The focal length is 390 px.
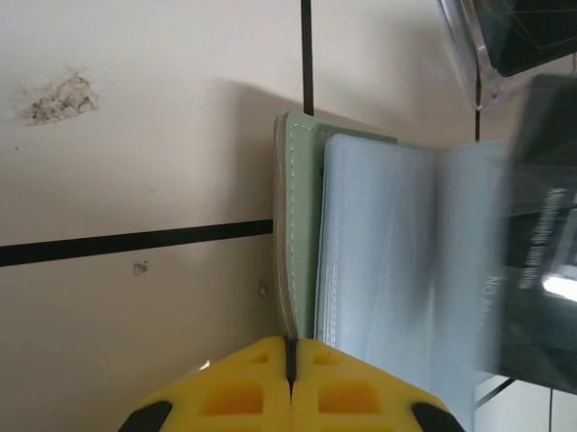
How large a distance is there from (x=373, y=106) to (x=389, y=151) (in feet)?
0.089

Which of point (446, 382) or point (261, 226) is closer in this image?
point (261, 226)

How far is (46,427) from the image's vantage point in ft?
0.256

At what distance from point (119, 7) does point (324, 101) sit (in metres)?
0.061

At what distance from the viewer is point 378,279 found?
11.5 cm

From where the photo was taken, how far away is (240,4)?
0.100 meters

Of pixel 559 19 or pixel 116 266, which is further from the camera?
pixel 559 19

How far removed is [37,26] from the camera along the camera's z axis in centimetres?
7.4

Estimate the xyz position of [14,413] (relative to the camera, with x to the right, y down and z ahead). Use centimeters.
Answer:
(-5.4, 3.9, 7.5)

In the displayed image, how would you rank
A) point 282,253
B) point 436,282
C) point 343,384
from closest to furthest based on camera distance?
1. point 343,384
2. point 282,253
3. point 436,282

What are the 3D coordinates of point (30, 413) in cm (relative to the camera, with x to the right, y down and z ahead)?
(-5.2, 4.0, 7.6)

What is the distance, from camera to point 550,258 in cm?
10.6

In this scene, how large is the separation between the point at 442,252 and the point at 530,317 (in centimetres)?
3.4

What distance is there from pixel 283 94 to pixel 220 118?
2.2 cm

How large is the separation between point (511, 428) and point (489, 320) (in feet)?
0.465

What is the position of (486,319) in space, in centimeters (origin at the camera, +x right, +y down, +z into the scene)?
(6.2, 3.3, 12.1)

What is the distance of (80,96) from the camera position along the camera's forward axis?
7.9 centimetres

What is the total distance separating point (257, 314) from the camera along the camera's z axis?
10.8 centimetres

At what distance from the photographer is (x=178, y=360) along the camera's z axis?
95 mm

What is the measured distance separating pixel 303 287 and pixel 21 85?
0.073 m

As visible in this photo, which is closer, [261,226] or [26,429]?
[26,429]

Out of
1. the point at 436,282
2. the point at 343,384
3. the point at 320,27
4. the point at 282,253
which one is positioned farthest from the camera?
the point at 436,282

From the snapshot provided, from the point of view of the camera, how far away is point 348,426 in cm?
5.7
